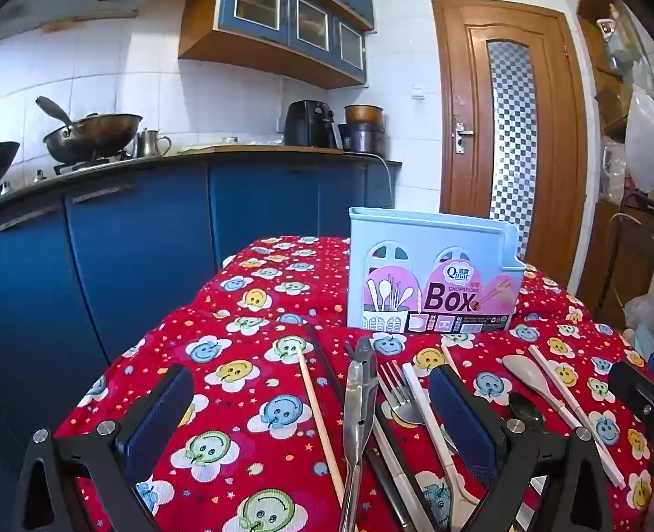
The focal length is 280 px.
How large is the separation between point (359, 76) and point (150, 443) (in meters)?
1.877

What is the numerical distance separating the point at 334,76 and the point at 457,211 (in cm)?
106.8

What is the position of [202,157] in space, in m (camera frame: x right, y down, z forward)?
(-0.314, -0.284, 0.629)

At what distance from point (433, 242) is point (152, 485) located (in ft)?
0.890

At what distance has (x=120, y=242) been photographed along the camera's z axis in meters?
0.507

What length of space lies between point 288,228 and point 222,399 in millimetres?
832

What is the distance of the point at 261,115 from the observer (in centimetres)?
132.3

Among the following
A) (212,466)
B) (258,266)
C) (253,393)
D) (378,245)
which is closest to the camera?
(212,466)

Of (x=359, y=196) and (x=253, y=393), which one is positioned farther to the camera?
(x=359, y=196)

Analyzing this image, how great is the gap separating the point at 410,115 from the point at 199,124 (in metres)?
1.175

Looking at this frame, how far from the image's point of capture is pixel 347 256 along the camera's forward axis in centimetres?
46.6

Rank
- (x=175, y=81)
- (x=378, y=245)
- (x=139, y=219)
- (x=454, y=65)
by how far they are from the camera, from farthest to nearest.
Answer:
(x=454, y=65), (x=175, y=81), (x=139, y=219), (x=378, y=245)

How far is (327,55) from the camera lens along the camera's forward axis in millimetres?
1170

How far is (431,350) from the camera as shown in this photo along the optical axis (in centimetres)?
22.5

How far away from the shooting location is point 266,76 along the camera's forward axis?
1.265 metres

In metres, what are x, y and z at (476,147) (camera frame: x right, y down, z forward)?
(0.821, -0.661, 1.280)

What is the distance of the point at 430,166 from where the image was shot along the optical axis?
58.70 inches

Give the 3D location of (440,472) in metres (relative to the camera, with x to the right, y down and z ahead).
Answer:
(0.066, 0.114, 0.117)

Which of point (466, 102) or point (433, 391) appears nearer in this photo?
point (433, 391)

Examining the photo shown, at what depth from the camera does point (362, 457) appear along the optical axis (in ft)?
0.434

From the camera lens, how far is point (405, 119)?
4.863ft

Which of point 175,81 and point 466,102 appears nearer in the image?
point 175,81

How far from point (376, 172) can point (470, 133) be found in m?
0.600
